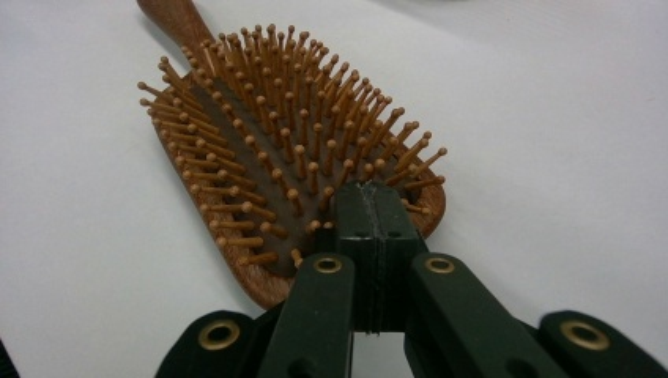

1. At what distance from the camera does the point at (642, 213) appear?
The camera is 13.9 centimetres from the point at (642, 213).
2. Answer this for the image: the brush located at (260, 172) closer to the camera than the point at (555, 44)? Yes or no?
Yes.
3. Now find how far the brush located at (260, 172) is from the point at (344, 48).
Just about 12.4 centimetres.
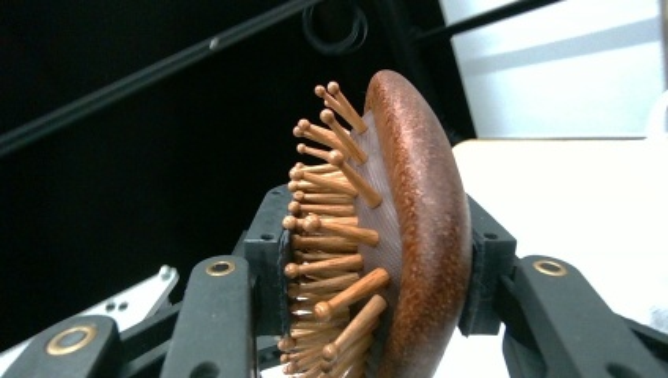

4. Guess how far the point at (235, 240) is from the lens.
Its depth is about 130.5 centimetres.
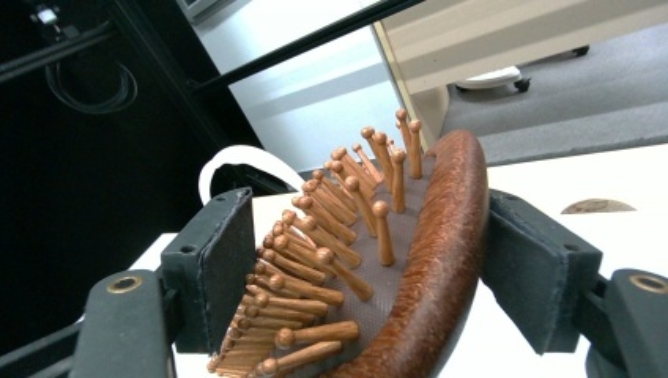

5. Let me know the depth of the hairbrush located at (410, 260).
5.7 centimetres from the camera.
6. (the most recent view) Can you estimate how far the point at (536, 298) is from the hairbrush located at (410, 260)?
approx 3.2 centimetres
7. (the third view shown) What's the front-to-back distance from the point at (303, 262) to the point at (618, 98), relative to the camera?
Looks like 118.9 centimetres.
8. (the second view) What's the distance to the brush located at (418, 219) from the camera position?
The brush located at (418, 219) sits about 6.8 centimetres away.
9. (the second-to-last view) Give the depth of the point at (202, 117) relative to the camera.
It's 117.1 centimetres away.
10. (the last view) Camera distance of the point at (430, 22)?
Its depth is about 114.7 centimetres.
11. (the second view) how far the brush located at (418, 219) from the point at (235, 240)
Looks like 131.1 centimetres.
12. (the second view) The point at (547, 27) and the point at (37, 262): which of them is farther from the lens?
That would be the point at (547, 27).
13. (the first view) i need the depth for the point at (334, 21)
22.6 centimetres, roughly.
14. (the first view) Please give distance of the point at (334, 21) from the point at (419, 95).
My estimate is 8.8 centimetres.
